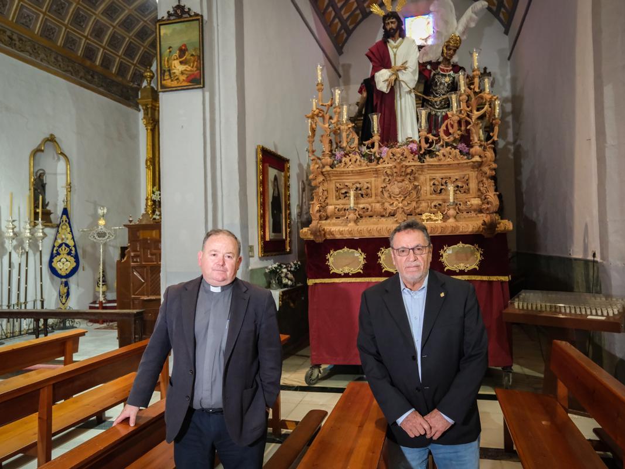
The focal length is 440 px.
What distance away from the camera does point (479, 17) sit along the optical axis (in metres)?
10.6

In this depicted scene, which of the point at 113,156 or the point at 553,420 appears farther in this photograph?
the point at 113,156

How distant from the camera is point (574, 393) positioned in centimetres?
268

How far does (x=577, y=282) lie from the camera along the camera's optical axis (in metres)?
5.76

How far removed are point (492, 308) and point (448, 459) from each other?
117 inches

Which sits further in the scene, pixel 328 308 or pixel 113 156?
pixel 113 156

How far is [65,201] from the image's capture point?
1026 centimetres

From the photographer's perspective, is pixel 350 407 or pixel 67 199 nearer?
pixel 350 407

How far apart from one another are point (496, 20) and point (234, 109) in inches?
346

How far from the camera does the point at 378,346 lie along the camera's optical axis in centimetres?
238

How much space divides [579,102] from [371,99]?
3.32 metres

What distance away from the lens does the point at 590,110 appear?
5106mm

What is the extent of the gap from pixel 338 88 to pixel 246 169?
5.41 ft

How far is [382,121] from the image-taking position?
679 centimetres

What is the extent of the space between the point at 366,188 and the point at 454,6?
28.3 ft

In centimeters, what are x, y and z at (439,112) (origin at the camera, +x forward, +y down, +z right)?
(804, -227, 236)

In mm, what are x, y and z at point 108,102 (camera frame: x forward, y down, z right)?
(11671, -3490, -5397)

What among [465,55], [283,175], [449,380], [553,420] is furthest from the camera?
[465,55]

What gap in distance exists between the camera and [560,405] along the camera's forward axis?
2.98 m

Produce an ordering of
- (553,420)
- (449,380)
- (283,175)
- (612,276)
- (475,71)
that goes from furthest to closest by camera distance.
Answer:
(283,175) > (475,71) > (612,276) > (553,420) > (449,380)

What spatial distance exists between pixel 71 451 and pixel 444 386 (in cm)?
197

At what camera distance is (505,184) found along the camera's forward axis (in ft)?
35.9

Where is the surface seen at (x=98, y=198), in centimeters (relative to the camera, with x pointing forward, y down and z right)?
(1123, -92, -543)
